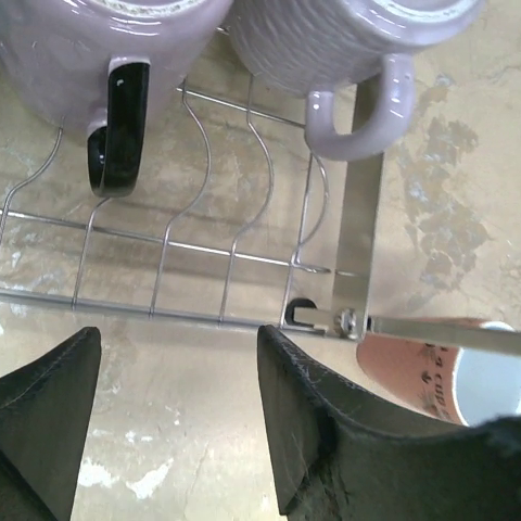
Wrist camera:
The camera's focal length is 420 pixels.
Operator: Suppose the purple mug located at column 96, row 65 gets bumped leftward in the photo. Does that move it toward the centre?
Robot: no
Operator: Switching this landscape shot to portrait by rotating it 90 degrees to the left, is the cup above or below the purple mug?
Robot: above
Operator: A hand reaching in from which edge of the photo is less likely to knock the cup, left or right?
Robot: left
Operator: After exchanging the positions of the cup and the handle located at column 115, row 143, would the camera see the handle as the nearer of the two?
Robot: no
Operator: After turning the picture upside down, would the cup end up nearer the bottom edge than the purple mug?
Robot: no
